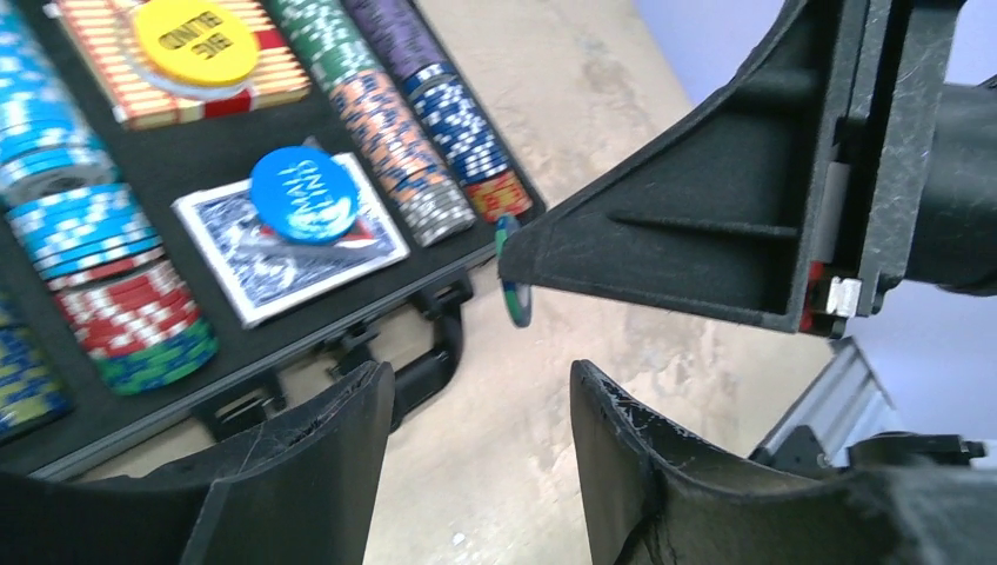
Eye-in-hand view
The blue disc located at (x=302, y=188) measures 4.8 centimetres across.
